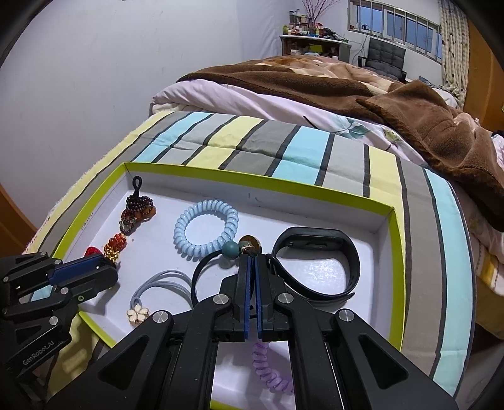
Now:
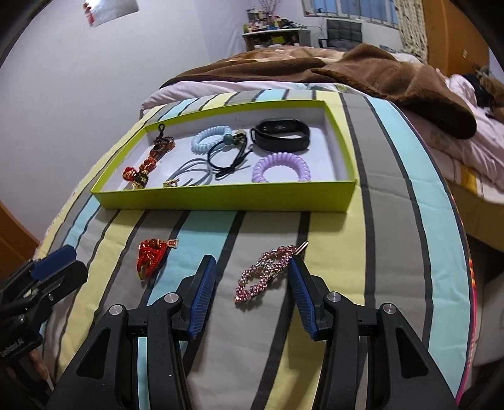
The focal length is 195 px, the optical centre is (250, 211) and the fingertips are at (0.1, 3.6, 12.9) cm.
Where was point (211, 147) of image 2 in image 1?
[201, 258]
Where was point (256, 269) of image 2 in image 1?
out of view
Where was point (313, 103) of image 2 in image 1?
[375, 206]
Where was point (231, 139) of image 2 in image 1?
[234, 251]
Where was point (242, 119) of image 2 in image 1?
[259, 198]
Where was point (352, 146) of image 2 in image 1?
[405, 294]
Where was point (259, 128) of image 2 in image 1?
[282, 246]
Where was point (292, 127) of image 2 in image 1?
[332, 246]
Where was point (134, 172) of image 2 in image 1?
[95, 255]
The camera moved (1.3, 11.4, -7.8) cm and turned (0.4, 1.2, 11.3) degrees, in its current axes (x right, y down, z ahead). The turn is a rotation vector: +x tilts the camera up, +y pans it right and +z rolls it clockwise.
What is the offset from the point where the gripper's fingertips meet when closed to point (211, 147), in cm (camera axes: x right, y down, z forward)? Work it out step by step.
Same point in image 1: (201, 258)
Lens distortion: small
With the camera's turn undone = (201, 258) rotated by (-0.4, -1.2, -11.3) degrees = (207, 269)
Disparity in y = 269 − 147 = 122 px
Pixels from centre = 269 − 211 = 58 px
Depth = (focal length × move down − pixels from centre × move ahead) ÷ disparity = (195 × 11.4 − 58 × (-7.8)) ÷ 122 = (2223 − (-452.4)) ÷ 122 = 2675.4 ÷ 122 = 21.9 cm
Right of the camera ≈ -4.6 cm
Down from the camera ≈ -7.7 cm
From the fingertips = (right, down, depth) − fingertips = (-4.6, -7.7, 21.9) − (0.1, 3.6, 12.9) = (-4.7, -11.3, 9.0) cm
Between the fingers? no
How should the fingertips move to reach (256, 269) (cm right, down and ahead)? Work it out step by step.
Same point in image 1: out of view, so can't triangulate
Depth ≈ 12.5 cm
Right of the camera = (x − centre x) × depth ÷ focal length = (256 − 250) × 12.5 ÷ 195 = 0.4 cm
Down from the camera = (y − centre y) × depth ÷ focal length = (269 − 211) × 12.5 ÷ 195 = 3.7 cm
From the fingertips = (right, down, depth) − fingertips = (0.4, 3.7, 12.5) − (0.1, 3.6, 12.9) = (0.3, 0.1, -0.4) cm
Between the fingers? yes
